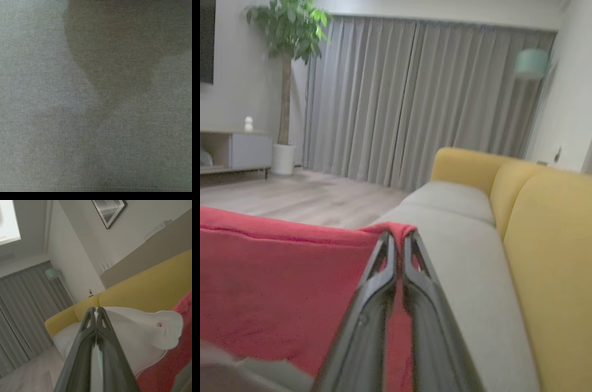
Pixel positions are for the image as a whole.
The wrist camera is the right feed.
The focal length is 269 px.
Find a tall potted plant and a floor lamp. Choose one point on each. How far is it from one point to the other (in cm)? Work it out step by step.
Tall potted plant: pixel (288, 33), depth: about 272.1 cm
Floor lamp: pixel (531, 63), depth: about 247.6 cm
Difference in the image plane: about 242.7 cm
Depth difference = 272.1 - 247.6 = 24.5 cm
Total distance = sqrt(difference in the image plane^2 + depth difference^2) = sqrt(242.7^2 + 24.5^2) = 243.9 cm
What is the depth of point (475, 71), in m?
3.148
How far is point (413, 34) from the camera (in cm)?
322.9
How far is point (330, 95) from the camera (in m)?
3.682
